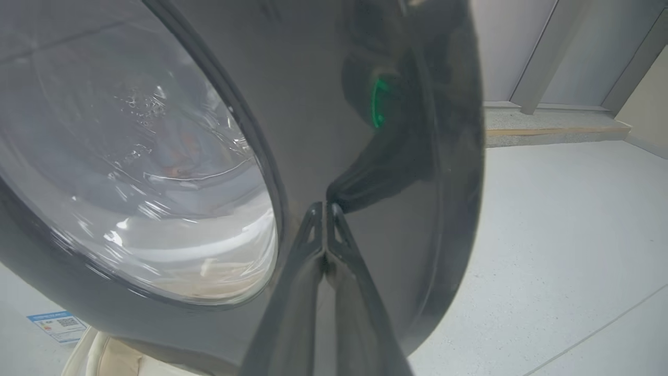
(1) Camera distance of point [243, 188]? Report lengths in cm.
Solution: Around 41.1 centimetres.
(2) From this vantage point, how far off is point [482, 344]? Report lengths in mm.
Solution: About 590 millimetres.
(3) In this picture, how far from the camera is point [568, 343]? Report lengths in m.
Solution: Estimated at 0.614 metres.
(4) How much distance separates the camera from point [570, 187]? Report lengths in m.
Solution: The depth is 1.246 metres.
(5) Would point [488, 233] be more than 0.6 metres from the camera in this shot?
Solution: Yes
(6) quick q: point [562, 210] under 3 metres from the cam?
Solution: Yes
